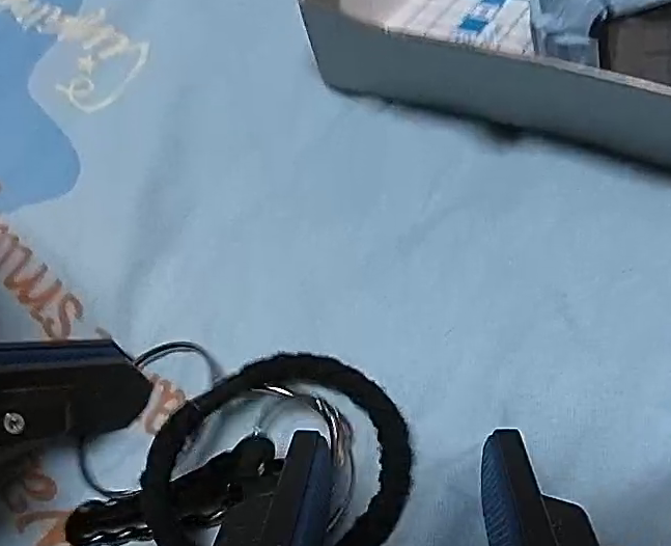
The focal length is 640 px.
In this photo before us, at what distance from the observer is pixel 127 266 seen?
0.526ft

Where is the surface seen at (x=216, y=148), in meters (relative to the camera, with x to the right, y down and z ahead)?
(-0.037, -0.038, 0.193)

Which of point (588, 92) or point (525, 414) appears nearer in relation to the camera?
point (525, 414)

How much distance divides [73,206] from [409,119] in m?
0.106

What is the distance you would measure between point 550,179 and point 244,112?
4.00 inches

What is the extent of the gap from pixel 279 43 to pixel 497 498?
19.0cm

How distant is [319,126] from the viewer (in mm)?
195

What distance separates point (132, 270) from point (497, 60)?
0.357 ft

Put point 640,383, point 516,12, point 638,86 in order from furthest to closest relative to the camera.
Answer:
1. point 516,12
2. point 638,86
3. point 640,383

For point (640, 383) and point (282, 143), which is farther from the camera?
point (282, 143)

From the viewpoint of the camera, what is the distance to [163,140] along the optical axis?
0.200 metres

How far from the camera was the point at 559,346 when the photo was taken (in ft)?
0.387

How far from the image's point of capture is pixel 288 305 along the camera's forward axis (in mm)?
141

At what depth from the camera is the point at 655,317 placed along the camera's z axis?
11.8 cm

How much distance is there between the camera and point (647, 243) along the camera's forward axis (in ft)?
0.440

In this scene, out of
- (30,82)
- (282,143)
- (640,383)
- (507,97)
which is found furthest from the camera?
(30,82)

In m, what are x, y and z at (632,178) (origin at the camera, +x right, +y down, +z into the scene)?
(0.077, -0.025, 0.153)

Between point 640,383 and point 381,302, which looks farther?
point 381,302

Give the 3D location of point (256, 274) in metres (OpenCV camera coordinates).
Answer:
(-0.019, 0.000, 0.151)

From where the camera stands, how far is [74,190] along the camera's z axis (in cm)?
18.8

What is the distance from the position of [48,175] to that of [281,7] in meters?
0.115

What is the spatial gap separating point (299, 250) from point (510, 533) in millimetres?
89

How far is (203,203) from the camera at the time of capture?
0.575 feet
